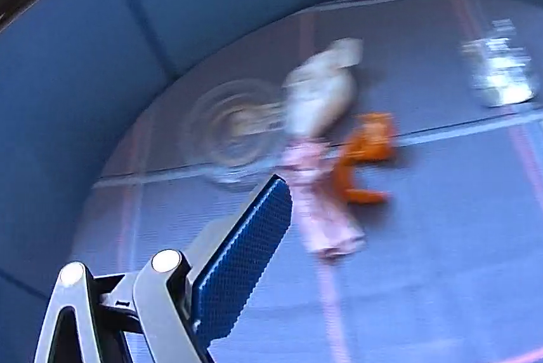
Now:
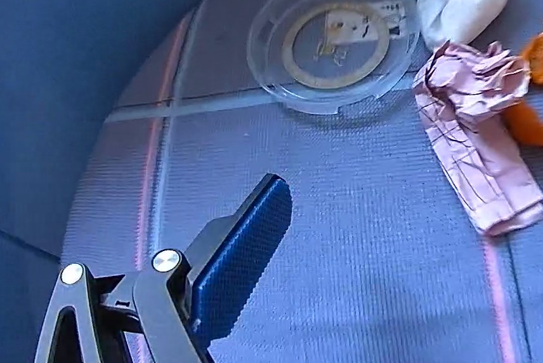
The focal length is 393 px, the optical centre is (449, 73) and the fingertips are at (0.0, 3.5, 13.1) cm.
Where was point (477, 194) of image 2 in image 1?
[316, 232]
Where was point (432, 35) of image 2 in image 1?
[290, 131]
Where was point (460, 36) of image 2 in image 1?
[309, 130]
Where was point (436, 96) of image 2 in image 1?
[291, 171]
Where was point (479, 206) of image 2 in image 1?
[317, 239]
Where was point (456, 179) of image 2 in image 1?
[304, 223]
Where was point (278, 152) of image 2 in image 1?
[204, 207]
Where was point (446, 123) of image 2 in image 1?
[299, 187]
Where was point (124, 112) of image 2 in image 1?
[105, 180]
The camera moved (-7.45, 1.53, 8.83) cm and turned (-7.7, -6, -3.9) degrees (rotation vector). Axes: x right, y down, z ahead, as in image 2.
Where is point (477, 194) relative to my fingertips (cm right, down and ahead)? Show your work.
In image 1: (316, 232)
Lens distortion: too large to triangulate
Estimated depth: about 14.7 cm
Right of the camera: about 1.1 cm
Down from the camera: about 4.7 cm
From the fingertips = (right, down, depth) - fingertips = (1.1, 4.7, 14.7) - (0.0, 3.5, 13.1) = (1.1, 1.2, 1.6) cm
Between the fingers? maybe
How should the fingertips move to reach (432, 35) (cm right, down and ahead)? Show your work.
In image 1: (290, 131)
Lens distortion: too large to triangulate
Estimated depth: about 18.5 cm
Right of the camera = (x - centre x) * depth / focal length = (432 - 449) * 18.5 / 393 = -0.8 cm
Down from the camera = (y - centre y) * depth / focal length = (35 - 73) * 18.5 / 393 = -1.8 cm
From the fingertips = (right, down, depth) - fingertips = (-0.8, -1.8, 18.5) - (0.0, 3.5, 13.1) = (-0.8, -5.3, 5.4) cm
Between the fingers? no
